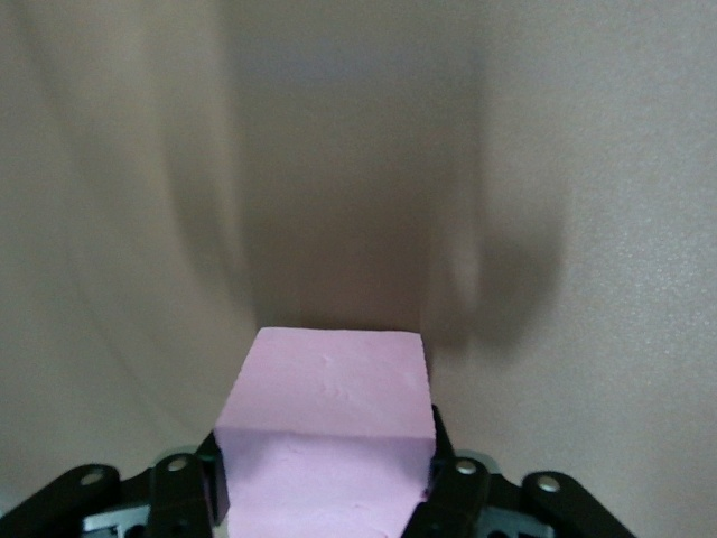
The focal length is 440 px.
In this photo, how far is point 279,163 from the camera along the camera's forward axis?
16.4 cm

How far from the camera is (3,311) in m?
0.267

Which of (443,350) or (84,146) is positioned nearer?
(443,350)

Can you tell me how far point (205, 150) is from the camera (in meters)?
0.175

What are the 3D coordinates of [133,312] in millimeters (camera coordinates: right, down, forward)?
(-118, 20, 224)

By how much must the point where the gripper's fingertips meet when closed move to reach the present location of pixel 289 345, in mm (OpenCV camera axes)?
(-17, -35, 1)

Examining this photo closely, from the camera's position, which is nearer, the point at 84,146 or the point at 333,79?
the point at 333,79

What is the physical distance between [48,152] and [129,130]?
0.185 ft

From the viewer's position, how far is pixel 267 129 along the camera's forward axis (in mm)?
162

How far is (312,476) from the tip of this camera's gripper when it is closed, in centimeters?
3.8

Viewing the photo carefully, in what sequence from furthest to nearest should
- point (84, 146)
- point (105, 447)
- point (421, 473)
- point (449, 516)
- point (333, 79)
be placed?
point (105, 447) → point (84, 146) → point (333, 79) → point (421, 473) → point (449, 516)

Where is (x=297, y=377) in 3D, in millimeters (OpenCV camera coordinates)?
(-22, 35, 147)

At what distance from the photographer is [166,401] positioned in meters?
0.238

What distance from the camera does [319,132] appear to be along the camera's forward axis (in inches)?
6.09

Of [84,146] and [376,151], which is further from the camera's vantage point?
[84,146]

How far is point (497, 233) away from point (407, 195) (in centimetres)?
3.3

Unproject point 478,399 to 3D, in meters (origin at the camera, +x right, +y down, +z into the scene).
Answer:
(0.044, 0.048, 0.165)

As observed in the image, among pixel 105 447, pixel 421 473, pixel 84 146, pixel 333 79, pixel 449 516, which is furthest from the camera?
pixel 105 447

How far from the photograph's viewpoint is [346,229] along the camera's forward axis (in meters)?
0.163

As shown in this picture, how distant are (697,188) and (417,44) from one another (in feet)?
0.298

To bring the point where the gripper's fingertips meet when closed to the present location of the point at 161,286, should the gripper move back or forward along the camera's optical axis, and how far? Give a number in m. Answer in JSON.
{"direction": "forward", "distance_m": 0.045}

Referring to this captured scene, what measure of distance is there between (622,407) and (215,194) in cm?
17.2

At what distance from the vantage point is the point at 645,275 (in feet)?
0.431

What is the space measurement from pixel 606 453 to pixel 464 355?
0.060 metres

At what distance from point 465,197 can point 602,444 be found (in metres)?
0.100

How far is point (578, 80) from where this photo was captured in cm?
12.2

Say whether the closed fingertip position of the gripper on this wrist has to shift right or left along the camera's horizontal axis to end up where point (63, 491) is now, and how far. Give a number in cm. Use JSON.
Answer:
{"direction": "left", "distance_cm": 5.9}
